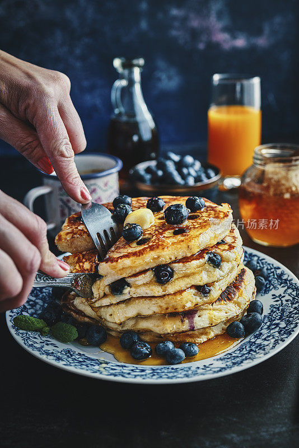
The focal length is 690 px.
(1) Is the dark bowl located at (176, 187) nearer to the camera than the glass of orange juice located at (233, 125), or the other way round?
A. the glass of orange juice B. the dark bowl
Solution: B
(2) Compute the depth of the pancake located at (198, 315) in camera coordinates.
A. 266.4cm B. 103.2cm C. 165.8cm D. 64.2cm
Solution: D
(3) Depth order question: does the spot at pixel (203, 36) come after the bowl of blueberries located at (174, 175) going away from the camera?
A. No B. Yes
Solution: B
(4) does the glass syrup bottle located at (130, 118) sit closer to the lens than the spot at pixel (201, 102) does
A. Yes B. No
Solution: A
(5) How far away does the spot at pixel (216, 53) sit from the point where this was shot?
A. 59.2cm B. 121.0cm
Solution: B
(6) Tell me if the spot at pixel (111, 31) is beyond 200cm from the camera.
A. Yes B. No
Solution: B
